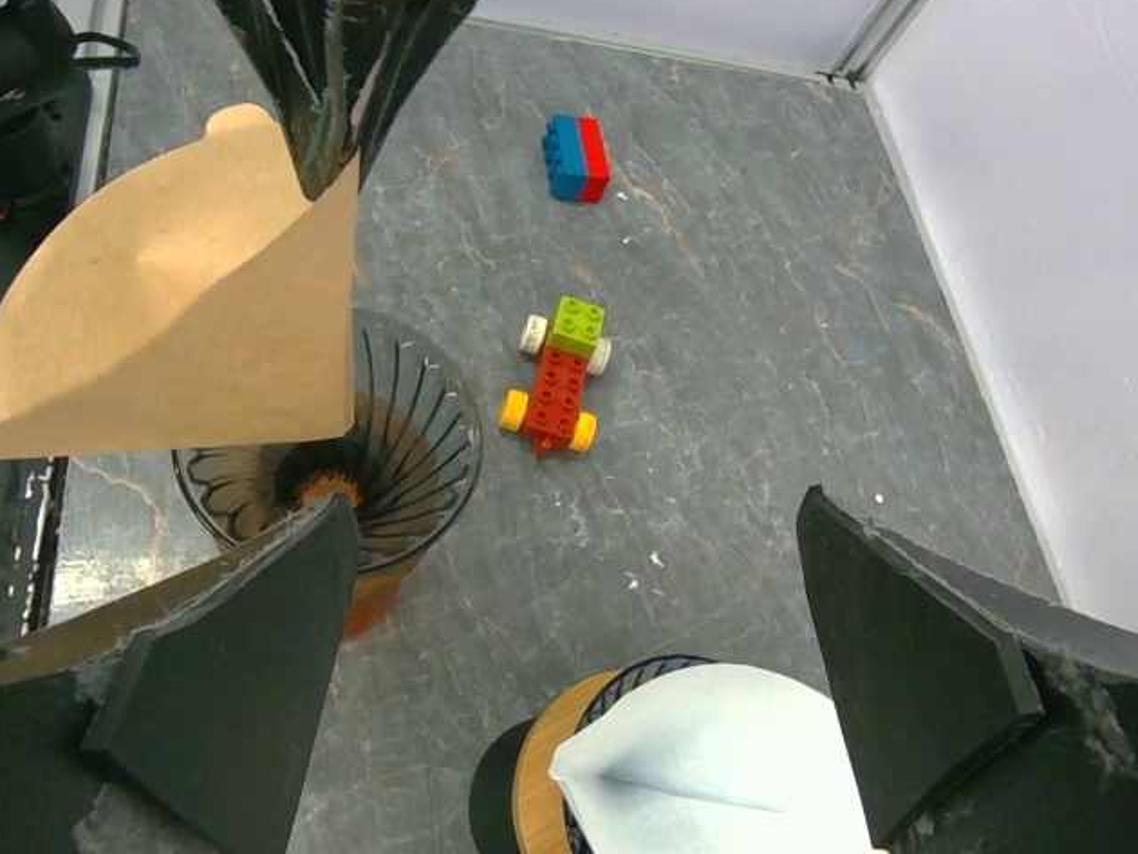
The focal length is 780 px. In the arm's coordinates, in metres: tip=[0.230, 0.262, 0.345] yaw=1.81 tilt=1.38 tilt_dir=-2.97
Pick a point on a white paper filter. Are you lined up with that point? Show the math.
White paper filter: pixel (708, 764)
Going straight down, the gripper lands at: (382, 719)
Gap right in the picture ≈ 0.101 m
Gap up in the picture ≈ -0.033 m
Picture right, in the arm's axes = (cos(yaw), sin(yaw)) = (cos(1.81), sin(1.81)) = (-0.237, 0.972)
Picture up, in the arm's axes = (-sin(yaw), cos(yaw)) = (-0.972, -0.237)
Move = gap right · picture right + gap up · picture up = 0.101 · (-0.237, 0.972) + (-0.033) · (-0.972, -0.237) = (0.008, 0.106) m
New position = tip + move = (0.230, 0.262) + (0.008, 0.106) = (0.238, 0.368) m
Distance to move = √(0.008² + 0.106²) = 0.106 m
Lined up (within 0.02 m)? 0.106 ≥ 0.02, so no
